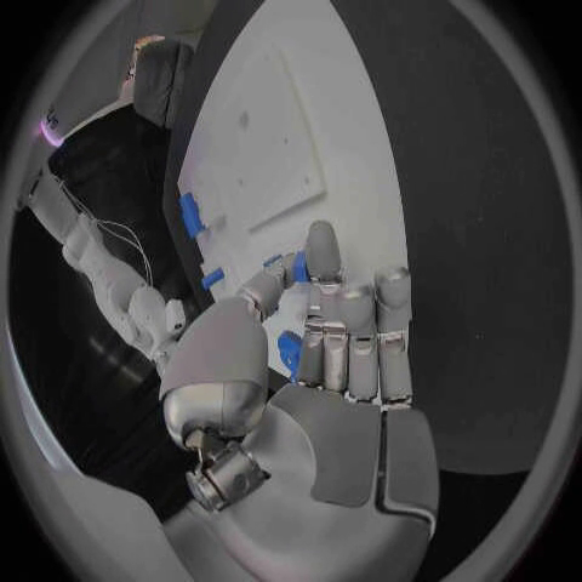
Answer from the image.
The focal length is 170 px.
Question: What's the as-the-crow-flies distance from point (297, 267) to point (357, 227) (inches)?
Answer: 2.0 in

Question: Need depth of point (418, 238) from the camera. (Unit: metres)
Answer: 0.091 m

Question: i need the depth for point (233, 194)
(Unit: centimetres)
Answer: 17.0 cm

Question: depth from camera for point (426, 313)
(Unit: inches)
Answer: 4.1 in

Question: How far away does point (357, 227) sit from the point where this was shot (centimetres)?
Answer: 11.1 cm

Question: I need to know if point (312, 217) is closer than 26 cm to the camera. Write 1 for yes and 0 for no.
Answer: 1

